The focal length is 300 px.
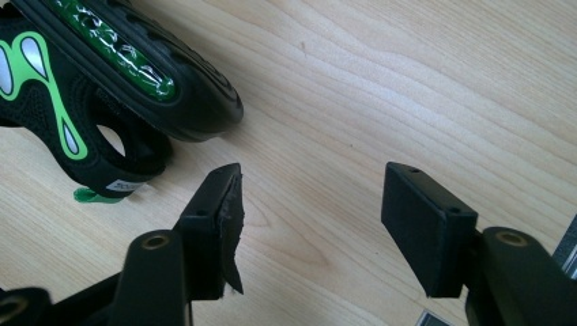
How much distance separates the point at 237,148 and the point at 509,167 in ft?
0.508

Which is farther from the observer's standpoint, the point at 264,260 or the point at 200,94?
the point at 264,260

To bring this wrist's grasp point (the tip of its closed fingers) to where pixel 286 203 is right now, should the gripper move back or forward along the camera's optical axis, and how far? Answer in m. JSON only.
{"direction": "forward", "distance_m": 0.059}

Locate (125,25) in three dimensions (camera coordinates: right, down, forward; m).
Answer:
(-0.060, -0.051, 0.108)

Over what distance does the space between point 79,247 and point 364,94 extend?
0.635 ft

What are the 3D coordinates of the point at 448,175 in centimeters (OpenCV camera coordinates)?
(9.1, 0.7, 16.6)

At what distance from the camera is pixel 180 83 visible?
0.111 meters

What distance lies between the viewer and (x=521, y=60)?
168 millimetres

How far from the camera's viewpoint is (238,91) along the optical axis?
0.177 meters

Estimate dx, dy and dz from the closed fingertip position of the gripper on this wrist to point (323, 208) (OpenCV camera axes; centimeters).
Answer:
(1.2, 1.7, 5.7)

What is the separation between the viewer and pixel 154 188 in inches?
6.95

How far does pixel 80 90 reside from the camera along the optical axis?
122 mm

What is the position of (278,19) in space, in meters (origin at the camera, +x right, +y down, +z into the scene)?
(-0.005, -0.088, 0.178)

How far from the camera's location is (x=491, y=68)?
0.168 metres

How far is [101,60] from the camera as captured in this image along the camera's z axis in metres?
0.111

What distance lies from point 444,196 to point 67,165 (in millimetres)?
149

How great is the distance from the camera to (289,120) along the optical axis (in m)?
0.174

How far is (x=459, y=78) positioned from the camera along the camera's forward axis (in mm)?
169

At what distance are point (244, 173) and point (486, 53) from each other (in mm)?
156

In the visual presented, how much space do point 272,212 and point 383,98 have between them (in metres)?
0.092

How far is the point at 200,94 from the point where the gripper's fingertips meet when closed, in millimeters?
56

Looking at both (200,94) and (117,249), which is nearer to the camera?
(200,94)

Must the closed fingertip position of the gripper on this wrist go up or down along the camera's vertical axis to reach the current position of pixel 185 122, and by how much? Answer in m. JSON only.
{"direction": "up", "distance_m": 0.025}

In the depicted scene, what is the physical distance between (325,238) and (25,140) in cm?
19.6
